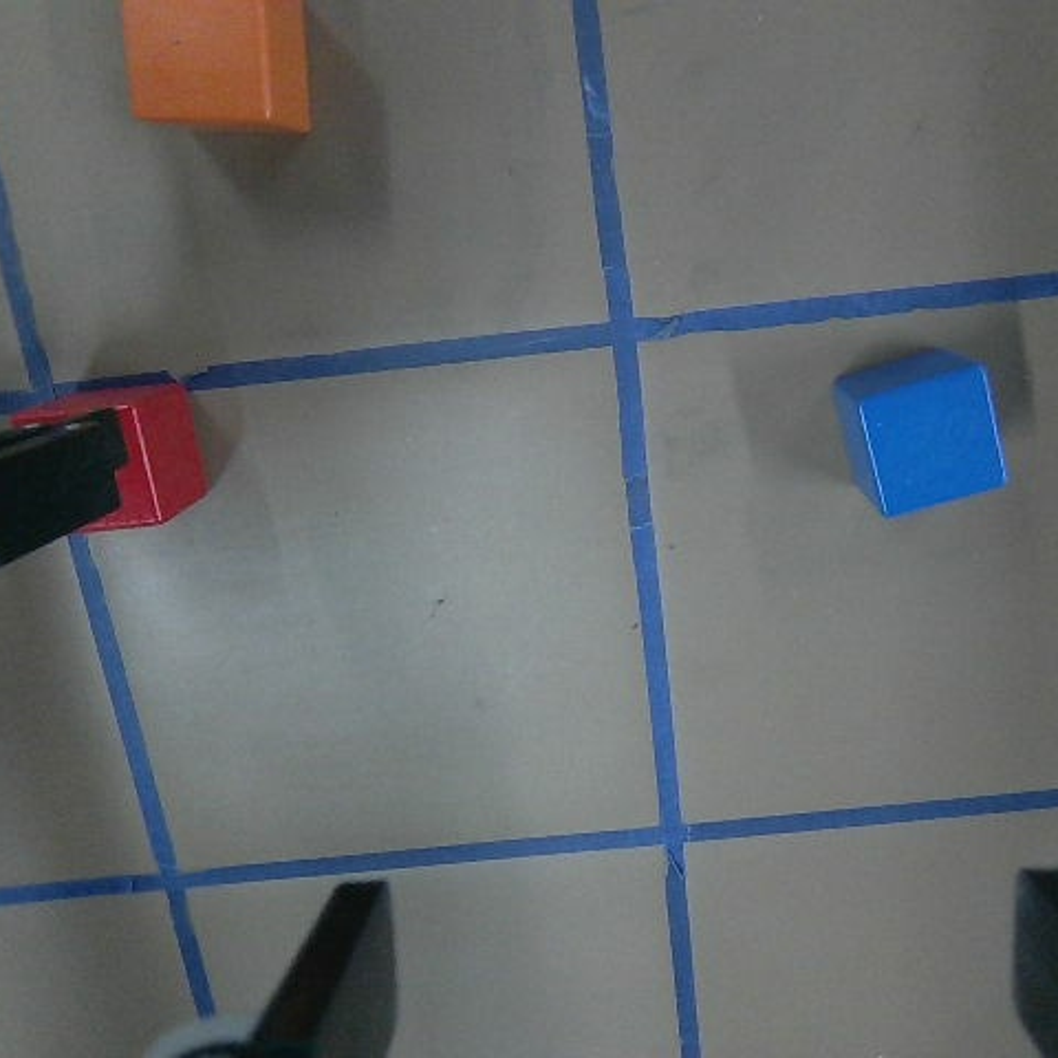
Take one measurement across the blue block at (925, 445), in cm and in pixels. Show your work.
True size ≈ 6.1 cm
Edges: (903, 360), (941, 502)
Size in pixels = √((941 − 903)² + (502 − 360)²) = 147 px
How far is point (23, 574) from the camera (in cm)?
45.2
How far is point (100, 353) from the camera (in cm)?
42.5
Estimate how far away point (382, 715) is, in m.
0.472
